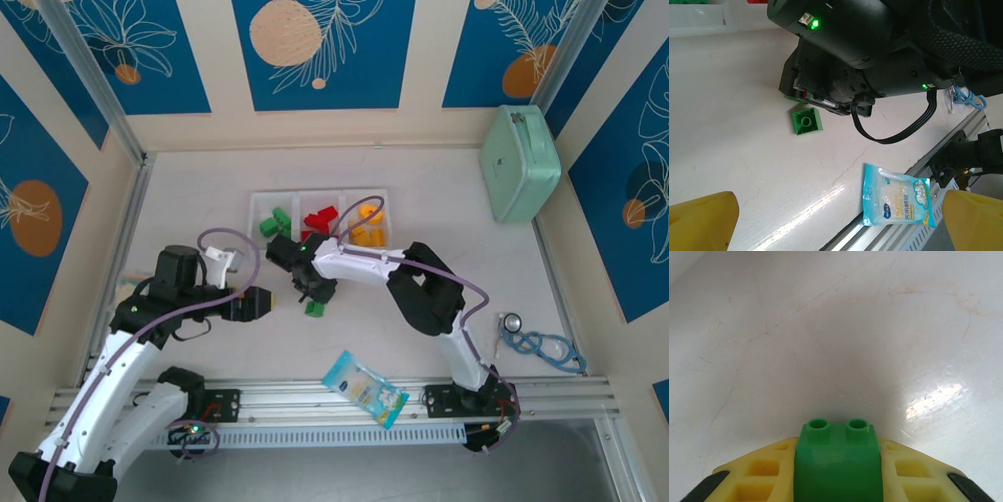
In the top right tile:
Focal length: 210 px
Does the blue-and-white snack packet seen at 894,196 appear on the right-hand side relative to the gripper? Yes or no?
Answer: Yes.
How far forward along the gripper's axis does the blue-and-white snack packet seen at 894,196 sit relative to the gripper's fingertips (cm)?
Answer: 19.7 cm.
